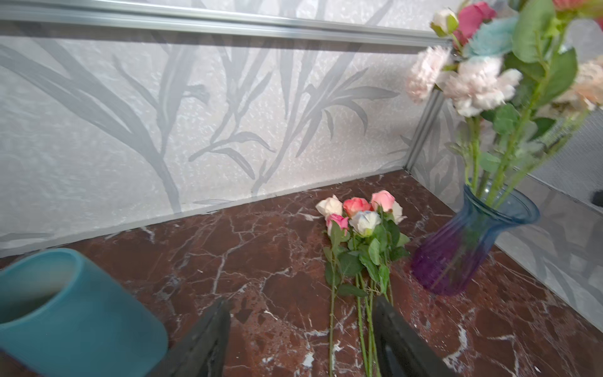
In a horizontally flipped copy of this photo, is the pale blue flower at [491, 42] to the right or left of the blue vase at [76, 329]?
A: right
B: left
B: left

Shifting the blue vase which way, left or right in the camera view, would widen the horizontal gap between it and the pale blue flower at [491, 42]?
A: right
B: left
B: left

